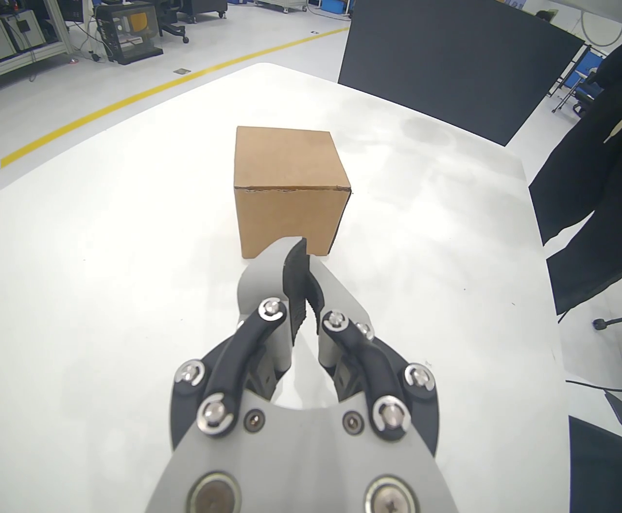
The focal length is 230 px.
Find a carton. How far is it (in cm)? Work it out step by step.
Position in the image: (285, 195)
Edge pixels: (234, 192), (351, 192)
Size in the image = 351 − 234 = 117 px
Actual size ≈ 8.1 cm
Distance = focal length × actual size ÷ size in the image = 230 × 8.1 ÷ 117 = 15.9 cm
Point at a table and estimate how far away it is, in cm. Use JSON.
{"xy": [121, 243], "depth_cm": 20.9}
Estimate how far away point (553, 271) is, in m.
0.609
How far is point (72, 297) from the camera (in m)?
0.176
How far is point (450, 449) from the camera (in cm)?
14.8
